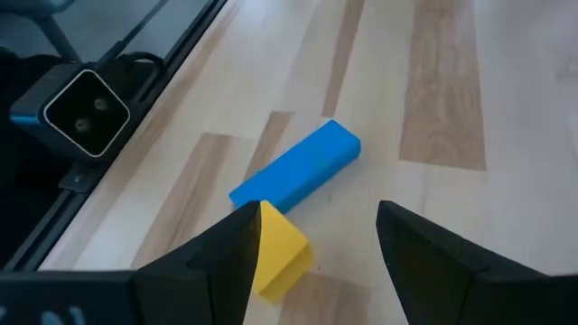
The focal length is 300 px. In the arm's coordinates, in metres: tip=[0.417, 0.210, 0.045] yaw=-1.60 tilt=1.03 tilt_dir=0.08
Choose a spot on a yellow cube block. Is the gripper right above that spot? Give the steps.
Yellow cube block: at (285, 252)
Going straight down, the gripper lands at: (330, 258)
Gap right in the picture: about -0.017 m
Gap up in the picture: about -0.006 m (measured parallel to the ground, though from here the point appears above the landing spot)
Picture right, in the arm's axes = (cos(yaw), sin(yaw)) = (cos(-1.60), sin(-1.60)) = (-0.029, -1.000)
Picture up, in the arm's axes = (-sin(yaw), cos(yaw)) = (1.000, -0.029)
Move = gap right * picture right + gap up * picture up = -0.017 * (-0.029, -1.000) + (-0.006) * (1.000, -0.029) = (-0.006, 0.017) m
Goal = tip + move = (0.417, 0.210) + (-0.006, 0.017) = (0.411, 0.227) m
Distance to move = sqrt((-0.006)^2 + 0.017^2) = 0.018 m
Lined up (within 0.02 m)? 0.018 < 0.02, so yes
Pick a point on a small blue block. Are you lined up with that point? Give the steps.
Small blue block: at (308, 165)
Going straight down, the gripper lands at: (330, 258)
Gap right in the picture: about -0.007 m
Gap up in the picture: about 0.045 m
Picture right, in the arm's axes = (cos(yaw), sin(yaw)) = (cos(-1.60), sin(-1.60)) = (-0.029, -1.000)
Picture up, in the arm's axes = (-sin(yaw), cos(yaw)) = (1.000, -0.029)
Move = gap right * picture right + gap up * picture up = -0.007 * (-0.029, -1.000) + 0.045 * (1.000, -0.029) = (0.045, 0.006) m
Goal = tip + move = (0.417, 0.210) + (0.045, 0.006) = (0.462, 0.216) m
Distance to move = sqrt(0.045^2 + 0.006^2) = 0.045 m
Lined up (within 0.02 m)? 0.045 >= 0.02, so no
